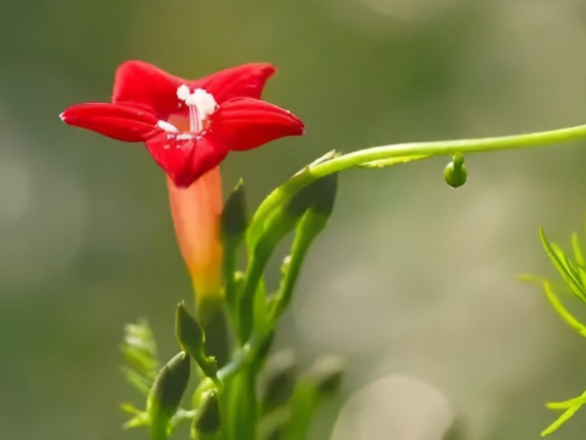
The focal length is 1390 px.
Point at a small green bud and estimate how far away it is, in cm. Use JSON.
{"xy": [193, 340], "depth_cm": 12.1}
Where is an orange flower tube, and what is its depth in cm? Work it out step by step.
Position in the image: (200, 232)
Opposite edges: (195, 181), (202, 307)
Apparent size = sqrt((202 - 195)^2 + (307 - 181)^2) = 126 px
Actual size ≈ 1.2 cm
Distance = focal length * actual size / apparent size = 1390 * 1.2 / 126 = 13.2 cm
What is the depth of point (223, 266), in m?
0.129
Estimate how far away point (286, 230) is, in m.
0.127
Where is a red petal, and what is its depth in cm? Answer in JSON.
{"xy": [114, 120], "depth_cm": 12.1}
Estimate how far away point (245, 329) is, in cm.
12.9
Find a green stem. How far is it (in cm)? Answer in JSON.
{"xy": [470, 146], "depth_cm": 11.8}
